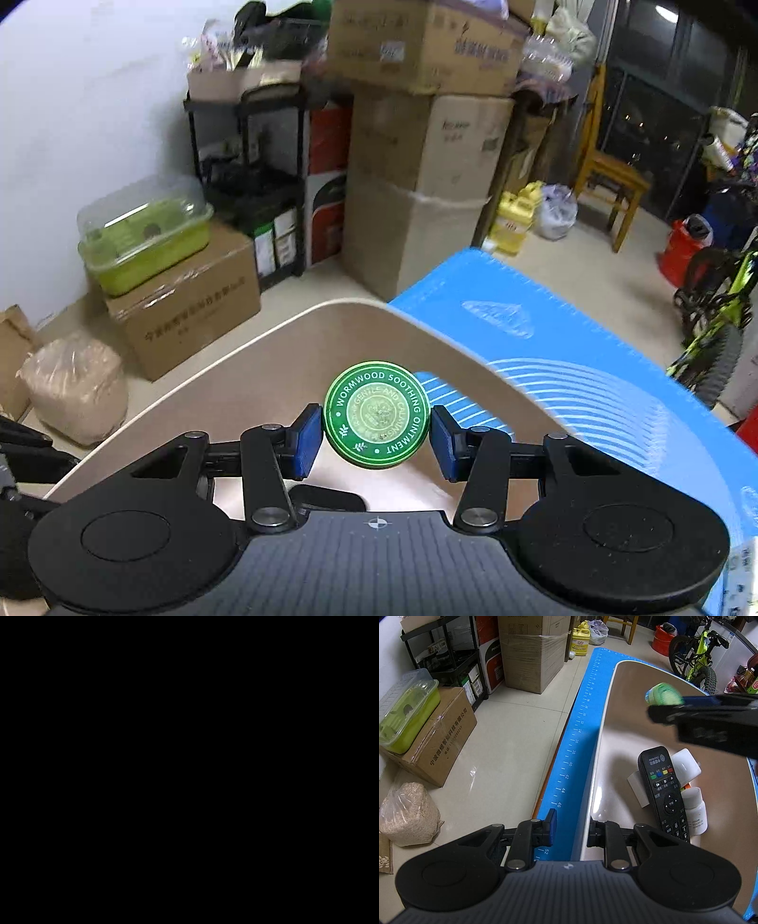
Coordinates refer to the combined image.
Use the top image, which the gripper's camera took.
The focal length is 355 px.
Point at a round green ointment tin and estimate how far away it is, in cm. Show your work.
Position in the image: (377, 421)
Endpoints: (376, 361), (376, 469)
Size in the image = 469 − 361 = 108 px
Real size ≈ 4.4 cm
Depth = focal length × real size / size in the image = 355 × 4.4 / 108 = 14.5 cm
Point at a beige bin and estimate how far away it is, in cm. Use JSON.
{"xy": [237, 374], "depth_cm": 18.6}
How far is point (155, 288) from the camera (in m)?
0.68
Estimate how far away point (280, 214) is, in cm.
92.2
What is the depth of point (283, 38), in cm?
66.1
